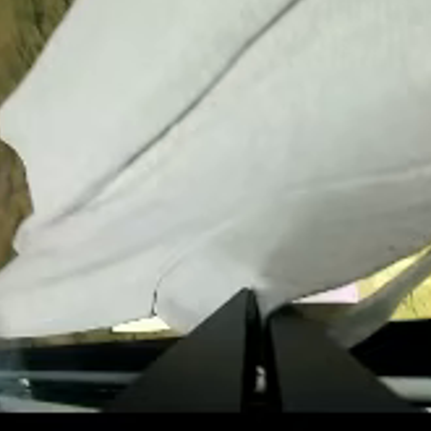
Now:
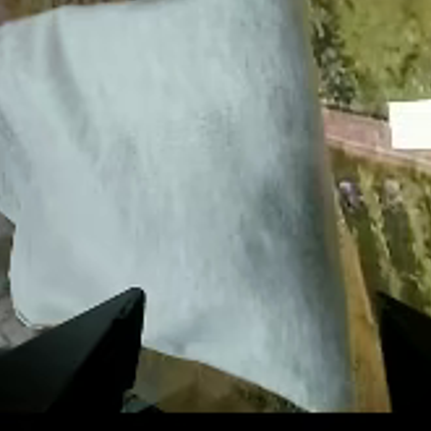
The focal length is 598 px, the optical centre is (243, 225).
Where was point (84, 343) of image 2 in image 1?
on the gripper
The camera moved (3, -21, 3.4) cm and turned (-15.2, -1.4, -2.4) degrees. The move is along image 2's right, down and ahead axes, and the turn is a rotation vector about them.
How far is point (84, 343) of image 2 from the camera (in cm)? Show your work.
Same point in image 1: it moves with the camera, so can't triangulate
Depth ≈ 12.6 cm
